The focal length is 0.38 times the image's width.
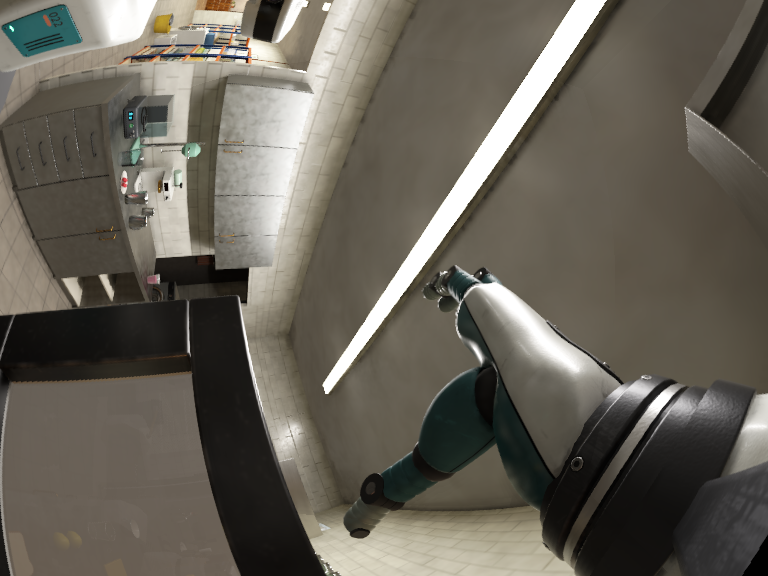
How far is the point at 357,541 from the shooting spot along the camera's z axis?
60.84 inches

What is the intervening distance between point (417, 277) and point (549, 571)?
1.55 metres

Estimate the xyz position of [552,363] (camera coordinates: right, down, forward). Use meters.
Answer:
(0.048, 0.021, 0.072)

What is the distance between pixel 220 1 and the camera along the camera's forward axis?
17.328 ft

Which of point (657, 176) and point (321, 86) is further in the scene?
point (321, 86)

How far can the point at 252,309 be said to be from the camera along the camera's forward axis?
3837 mm

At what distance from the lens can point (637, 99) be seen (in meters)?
0.60

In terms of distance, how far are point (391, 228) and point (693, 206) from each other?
171.0 centimetres

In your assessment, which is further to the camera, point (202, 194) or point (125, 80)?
point (202, 194)

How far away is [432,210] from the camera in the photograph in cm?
160.3

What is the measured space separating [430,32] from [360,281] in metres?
1.96

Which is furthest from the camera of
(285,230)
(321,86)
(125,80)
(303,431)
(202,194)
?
(303,431)

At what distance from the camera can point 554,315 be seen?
103.1 centimetres

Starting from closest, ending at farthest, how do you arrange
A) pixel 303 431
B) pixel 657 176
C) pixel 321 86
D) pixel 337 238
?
pixel 657 176
pixel 321 86
pixel 337 238
pixel 303 431

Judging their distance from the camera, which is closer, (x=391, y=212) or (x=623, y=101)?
(x=623, y=101)

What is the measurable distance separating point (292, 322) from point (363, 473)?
259.8cm

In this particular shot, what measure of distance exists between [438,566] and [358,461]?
2129 millimetres

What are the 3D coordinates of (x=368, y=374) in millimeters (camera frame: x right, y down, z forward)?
(-131, 729, 2408)

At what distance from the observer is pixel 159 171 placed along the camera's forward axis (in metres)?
1.66

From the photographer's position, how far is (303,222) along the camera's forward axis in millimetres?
2953

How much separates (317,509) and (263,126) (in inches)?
175.92

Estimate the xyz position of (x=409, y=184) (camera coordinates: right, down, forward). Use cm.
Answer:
(15.9, -64.5, 175.6)

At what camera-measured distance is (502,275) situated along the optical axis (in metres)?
1.24
